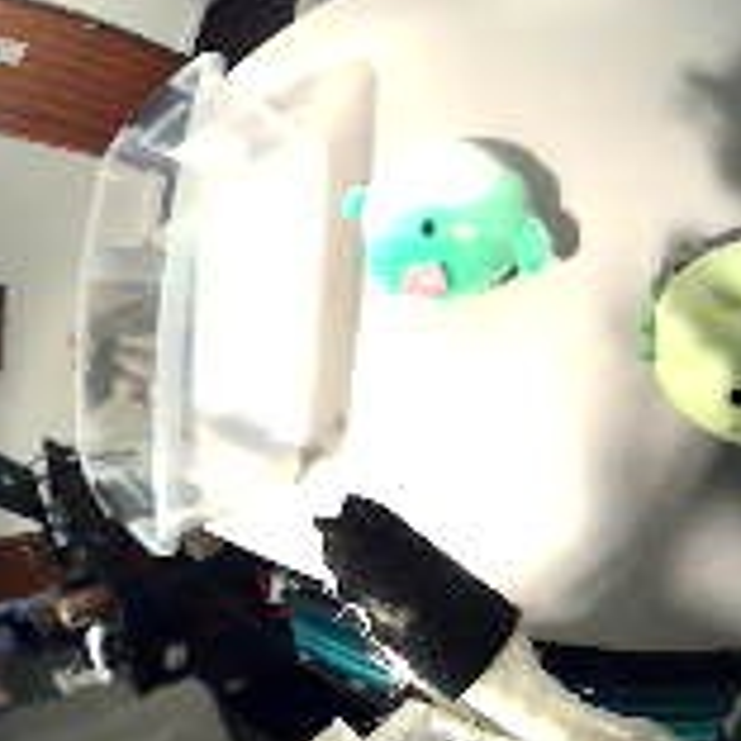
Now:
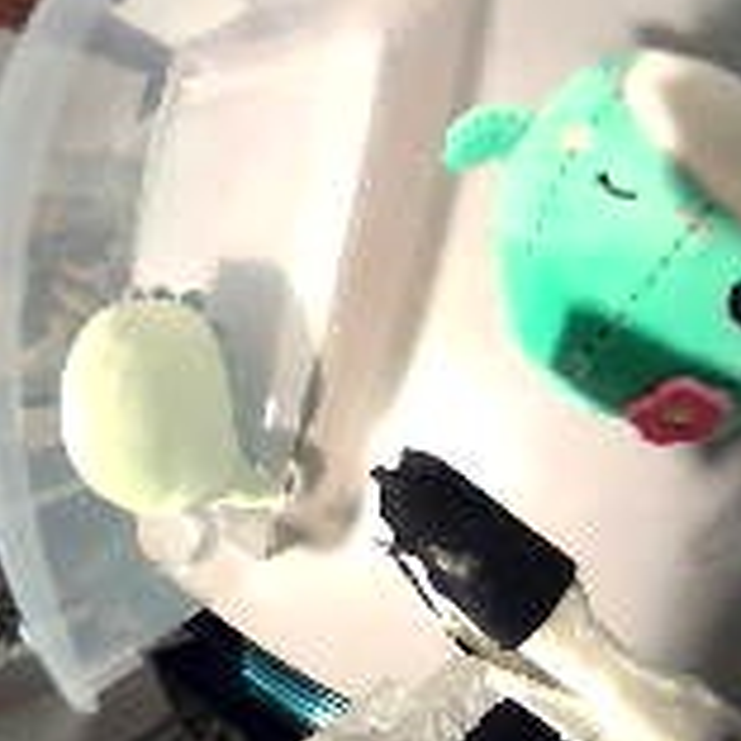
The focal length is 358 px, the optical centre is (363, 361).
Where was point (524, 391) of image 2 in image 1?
[415, 320]
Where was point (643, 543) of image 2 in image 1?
[505, 389]
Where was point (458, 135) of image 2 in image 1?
[346, 205]
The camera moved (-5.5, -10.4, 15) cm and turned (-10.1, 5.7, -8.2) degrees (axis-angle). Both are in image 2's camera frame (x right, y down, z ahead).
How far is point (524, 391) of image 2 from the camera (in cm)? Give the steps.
In image 1: (415, 320)
Lens distortion: too large to triangulate
Depth by eye ≈ 16.7 cm
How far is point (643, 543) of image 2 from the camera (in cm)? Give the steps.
In image 1: (505, 389)
Lens distortion: too large to triangulate
Depth by eye ≈ 13.7 cm
